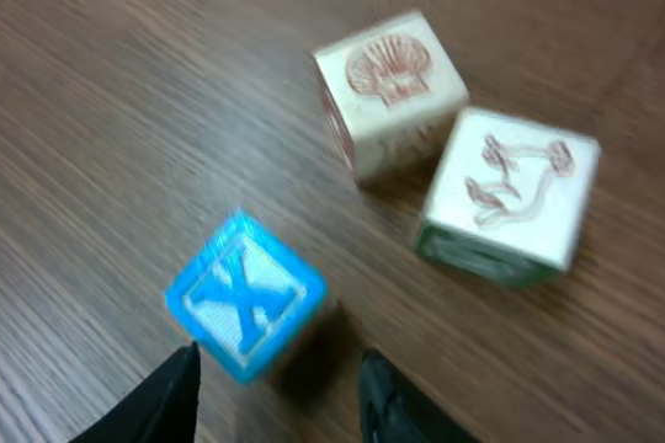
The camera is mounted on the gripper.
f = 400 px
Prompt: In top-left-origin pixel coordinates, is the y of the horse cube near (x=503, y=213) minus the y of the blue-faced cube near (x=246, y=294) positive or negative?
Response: negative

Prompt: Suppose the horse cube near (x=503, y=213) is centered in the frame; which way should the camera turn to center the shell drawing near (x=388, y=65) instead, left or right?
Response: left

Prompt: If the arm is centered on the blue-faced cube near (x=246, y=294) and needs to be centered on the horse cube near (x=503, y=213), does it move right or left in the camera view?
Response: right

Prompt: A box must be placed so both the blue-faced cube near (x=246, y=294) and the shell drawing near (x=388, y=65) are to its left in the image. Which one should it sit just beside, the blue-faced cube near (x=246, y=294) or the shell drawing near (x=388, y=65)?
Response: the shell drawing

